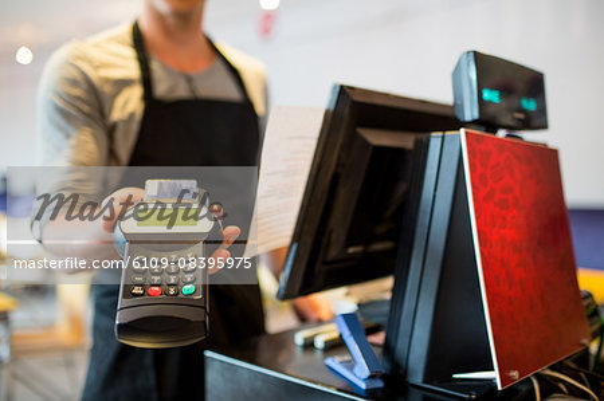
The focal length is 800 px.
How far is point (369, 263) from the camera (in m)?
1.298
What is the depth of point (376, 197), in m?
1.237
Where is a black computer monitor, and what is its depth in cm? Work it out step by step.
Position in the image: (361, 189)
Endpoints: (316, 291), (401, 98)
Apparent span = √((401 − 316)² + (291 − 98)²) = 211 px
Actual span ≈ 31.7 cm
Depth = focal length × actual span / apparent span = 800 × 31.7 / 211 = 120.2 cm
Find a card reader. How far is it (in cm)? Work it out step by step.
Position in the image: (165, 266)
Endpoints: (156, 348), (173, 180)
Apparent span = √((173 − 156)² + (348 − 180)²) = 169 px
Actual span ≈ 18.0 cm
Depth = focal length × actual span / apparent span = 800 × 18.0 / 169 = 85.2 cm
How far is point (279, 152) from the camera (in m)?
1.067
